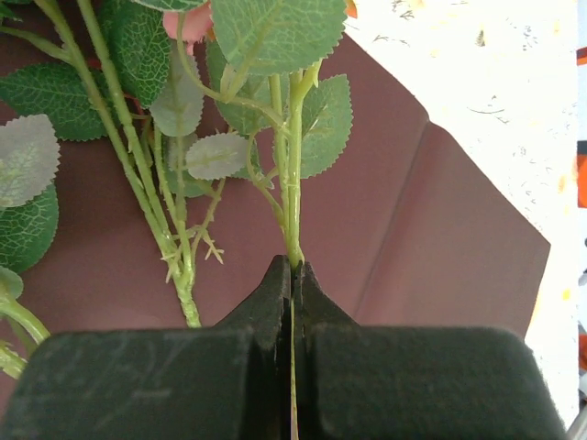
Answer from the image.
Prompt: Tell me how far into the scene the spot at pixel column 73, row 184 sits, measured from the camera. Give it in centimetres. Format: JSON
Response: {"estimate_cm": 14.1}

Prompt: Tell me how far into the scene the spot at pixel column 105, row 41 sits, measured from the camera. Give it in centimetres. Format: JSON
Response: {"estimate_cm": 12.2}

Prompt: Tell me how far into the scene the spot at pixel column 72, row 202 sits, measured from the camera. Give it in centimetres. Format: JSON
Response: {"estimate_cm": 14.2}

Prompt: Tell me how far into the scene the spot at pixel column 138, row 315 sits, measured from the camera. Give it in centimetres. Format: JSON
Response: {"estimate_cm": 16.2}

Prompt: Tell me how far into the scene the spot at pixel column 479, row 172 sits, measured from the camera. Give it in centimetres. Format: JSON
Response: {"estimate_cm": 30.4}

